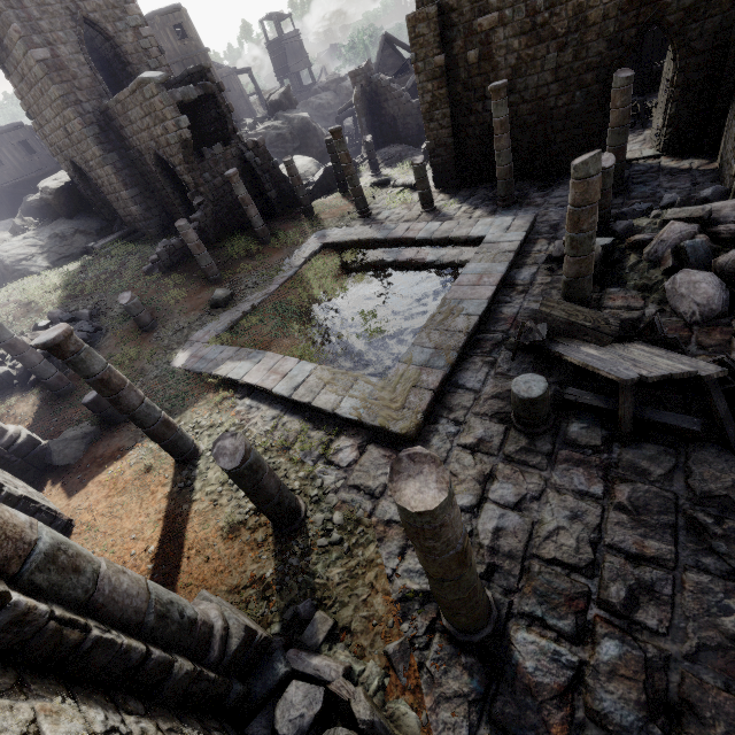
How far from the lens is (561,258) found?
10.1m

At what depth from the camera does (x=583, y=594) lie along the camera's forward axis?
4711mm

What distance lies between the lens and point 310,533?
645cm

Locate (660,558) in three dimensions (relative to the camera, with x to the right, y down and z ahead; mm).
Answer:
(3783, 2465, 4738)

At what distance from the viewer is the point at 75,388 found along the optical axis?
1239 centimetres

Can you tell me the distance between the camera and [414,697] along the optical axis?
14.7ft

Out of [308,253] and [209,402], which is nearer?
[209,402]

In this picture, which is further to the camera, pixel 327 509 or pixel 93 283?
pixel 93 283

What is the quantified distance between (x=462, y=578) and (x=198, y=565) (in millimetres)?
5126

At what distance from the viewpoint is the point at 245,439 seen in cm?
561

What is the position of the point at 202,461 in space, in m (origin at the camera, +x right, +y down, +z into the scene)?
(-3.82, 2.17, 8.51)

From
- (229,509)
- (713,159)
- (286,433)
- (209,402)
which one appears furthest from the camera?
(713,159)

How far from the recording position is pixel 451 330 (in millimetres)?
9047

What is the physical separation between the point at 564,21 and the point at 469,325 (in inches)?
468

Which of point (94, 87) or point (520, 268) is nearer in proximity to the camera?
point (520, 268)

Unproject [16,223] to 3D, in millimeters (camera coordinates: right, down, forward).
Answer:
(-21406, -8794, 22422)

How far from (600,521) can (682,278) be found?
5.63 m

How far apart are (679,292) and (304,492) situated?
28.2 feet

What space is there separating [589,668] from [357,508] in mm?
3726

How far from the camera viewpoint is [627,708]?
3873 millimetres

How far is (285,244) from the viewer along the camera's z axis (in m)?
17.3

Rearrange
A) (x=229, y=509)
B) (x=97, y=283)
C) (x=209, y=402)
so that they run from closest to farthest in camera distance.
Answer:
1. (x=229, y=509)
2. (x=209, y=402)
3. (x=97, y=283)

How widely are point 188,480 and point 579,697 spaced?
7504 mm
